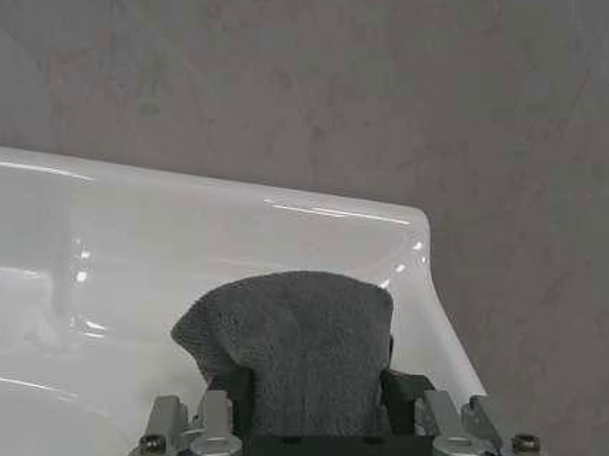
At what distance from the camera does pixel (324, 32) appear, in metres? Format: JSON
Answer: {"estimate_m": 0.317}
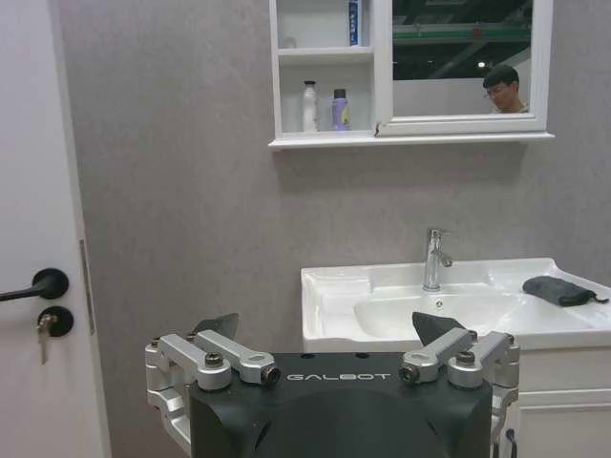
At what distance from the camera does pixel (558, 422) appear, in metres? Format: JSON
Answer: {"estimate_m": 0.772}
